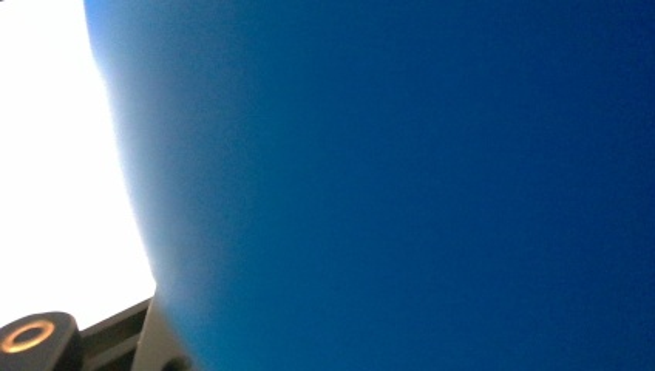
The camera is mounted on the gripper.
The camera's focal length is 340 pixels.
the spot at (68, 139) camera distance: 21.0 centimetres
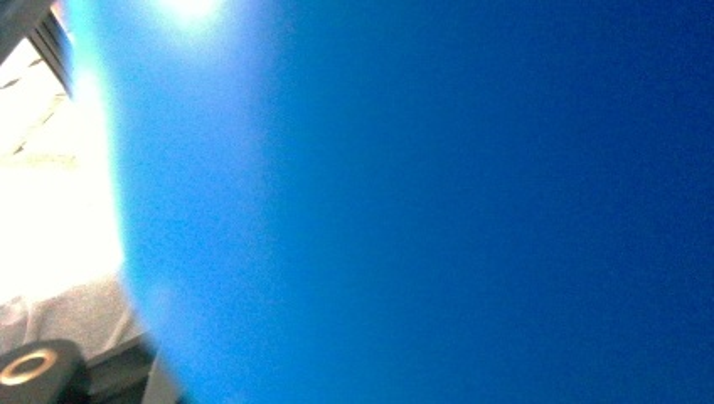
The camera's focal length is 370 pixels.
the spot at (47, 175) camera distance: 129.7 centimetres
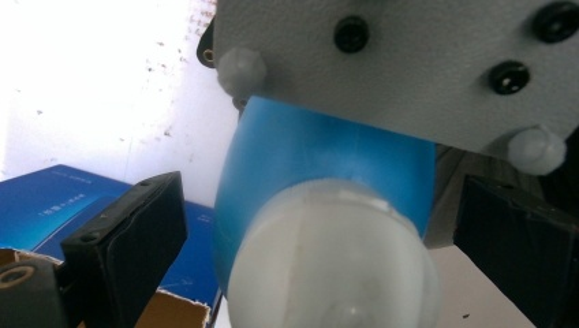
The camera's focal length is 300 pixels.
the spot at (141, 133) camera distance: 36.4 centimetres
